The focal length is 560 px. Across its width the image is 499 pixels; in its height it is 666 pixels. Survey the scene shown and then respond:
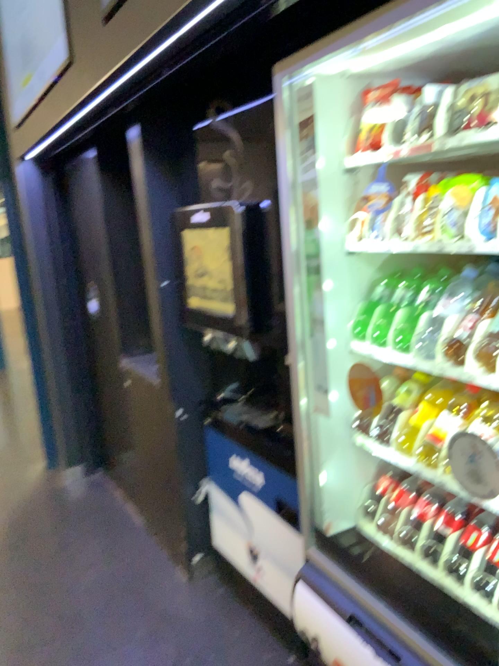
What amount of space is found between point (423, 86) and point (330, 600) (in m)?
1.27

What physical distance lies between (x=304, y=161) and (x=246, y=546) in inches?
51.3

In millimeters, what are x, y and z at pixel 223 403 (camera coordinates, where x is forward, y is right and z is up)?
(2199, -98, -305)

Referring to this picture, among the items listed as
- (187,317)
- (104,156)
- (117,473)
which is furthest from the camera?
(117,473)

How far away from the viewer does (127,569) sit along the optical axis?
247 centimetres

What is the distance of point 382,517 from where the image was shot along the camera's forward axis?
1.55 metres

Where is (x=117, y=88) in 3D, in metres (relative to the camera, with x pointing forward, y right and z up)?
(1.61, -0.38, 0.68)

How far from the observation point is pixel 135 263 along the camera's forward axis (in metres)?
2.58

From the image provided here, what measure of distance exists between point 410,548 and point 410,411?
375 mm

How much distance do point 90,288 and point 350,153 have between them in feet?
5.73

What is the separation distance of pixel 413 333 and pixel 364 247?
0.25m

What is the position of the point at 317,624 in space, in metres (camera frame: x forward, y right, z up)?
(1.41, 0.17, -0.75)

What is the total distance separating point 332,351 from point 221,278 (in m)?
0.43

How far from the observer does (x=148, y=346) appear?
251cm

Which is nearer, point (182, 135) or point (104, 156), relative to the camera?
point (182, 135)

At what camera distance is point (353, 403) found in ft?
4.36

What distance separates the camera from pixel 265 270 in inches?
63.7

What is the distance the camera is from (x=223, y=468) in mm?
2035

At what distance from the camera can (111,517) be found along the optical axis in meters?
2.94

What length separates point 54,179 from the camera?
120 inches

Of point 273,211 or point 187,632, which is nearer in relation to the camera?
point 273,211

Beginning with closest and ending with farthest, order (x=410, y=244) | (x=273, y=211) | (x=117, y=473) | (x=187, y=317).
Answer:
(x=410, y=244)
(x=273, y=211)
(x=187, y=317)
(x=117, y=473)

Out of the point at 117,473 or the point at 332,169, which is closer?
the point at 332,169
